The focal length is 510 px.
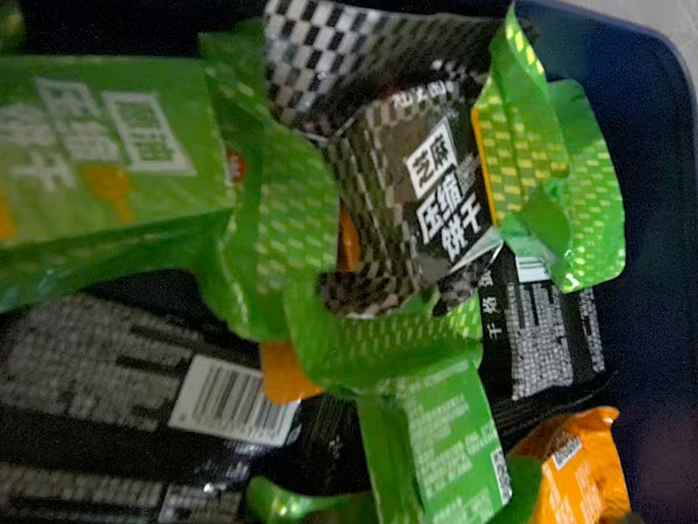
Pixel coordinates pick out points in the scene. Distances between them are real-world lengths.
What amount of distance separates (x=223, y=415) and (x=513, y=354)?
8.6cm

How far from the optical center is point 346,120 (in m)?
0.120

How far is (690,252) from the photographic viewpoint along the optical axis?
0.455ft

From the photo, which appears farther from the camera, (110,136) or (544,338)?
(544,338)

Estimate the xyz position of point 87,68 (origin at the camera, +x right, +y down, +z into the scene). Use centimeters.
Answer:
(-4.6, -3.3, 10.5)

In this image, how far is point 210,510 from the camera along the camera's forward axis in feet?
0.400

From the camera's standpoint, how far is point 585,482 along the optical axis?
0.161 meters

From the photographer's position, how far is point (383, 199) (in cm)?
11.6

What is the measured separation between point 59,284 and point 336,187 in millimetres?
56

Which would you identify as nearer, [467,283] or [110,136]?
[110,136]

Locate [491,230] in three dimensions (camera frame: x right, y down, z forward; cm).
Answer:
(3.7, -0.8, 12.6)

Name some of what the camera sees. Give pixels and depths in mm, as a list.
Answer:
- cookies [283,255]: 118 mm
- green packet [89,147]: 102 mm
- dark blue storage box [693,191]: 136 mm
- orange packet [574,505]: 158 mm
- black checkered packet [424,191]: 118 mm

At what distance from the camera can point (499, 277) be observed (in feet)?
0.509

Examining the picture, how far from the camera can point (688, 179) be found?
0.136 metres

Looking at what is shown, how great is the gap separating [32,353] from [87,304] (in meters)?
0.012

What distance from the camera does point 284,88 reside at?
4.34 inches

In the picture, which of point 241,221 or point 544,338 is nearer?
point 241,221

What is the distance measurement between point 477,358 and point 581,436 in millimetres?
57
